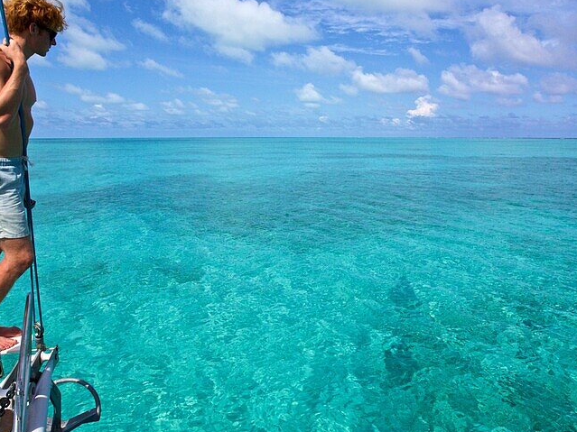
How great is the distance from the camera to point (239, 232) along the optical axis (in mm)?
16429

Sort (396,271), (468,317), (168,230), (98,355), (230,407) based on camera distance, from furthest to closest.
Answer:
1. (168,230)
2. (396,271)
3. (468,317)
4. (98,355)
5. (230,407)

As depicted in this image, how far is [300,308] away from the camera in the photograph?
9.71 metres

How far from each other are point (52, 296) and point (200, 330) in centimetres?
416

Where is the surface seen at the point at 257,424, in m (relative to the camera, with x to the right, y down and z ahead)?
(-0.43, 2.89, 6.07)

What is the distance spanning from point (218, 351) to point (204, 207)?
48.0 ft

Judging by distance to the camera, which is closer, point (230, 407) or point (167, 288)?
point (230, 407)

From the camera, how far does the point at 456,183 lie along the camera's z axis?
32169mm

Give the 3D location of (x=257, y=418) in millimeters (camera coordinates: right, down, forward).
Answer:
(-439, 2867, 6195)

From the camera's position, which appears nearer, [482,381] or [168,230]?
[482,381]

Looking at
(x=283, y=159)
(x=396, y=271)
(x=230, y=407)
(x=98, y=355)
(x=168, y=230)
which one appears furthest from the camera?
(x=283, y=159)

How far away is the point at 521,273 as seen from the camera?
1172cm

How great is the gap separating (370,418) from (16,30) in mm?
6321

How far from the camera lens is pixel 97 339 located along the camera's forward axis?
813cm

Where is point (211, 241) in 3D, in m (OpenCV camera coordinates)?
(-2.78, 0.87, 15.14)

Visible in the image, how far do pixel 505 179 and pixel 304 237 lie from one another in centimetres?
2692

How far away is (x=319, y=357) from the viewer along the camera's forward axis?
25.3ft

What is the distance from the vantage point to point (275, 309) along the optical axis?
965cm

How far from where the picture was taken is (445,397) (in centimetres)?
657

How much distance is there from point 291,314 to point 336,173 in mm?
32050

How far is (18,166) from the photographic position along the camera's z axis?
3759mm

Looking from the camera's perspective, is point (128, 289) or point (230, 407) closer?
point (230, 407)

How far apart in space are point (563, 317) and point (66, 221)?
59.2 ft
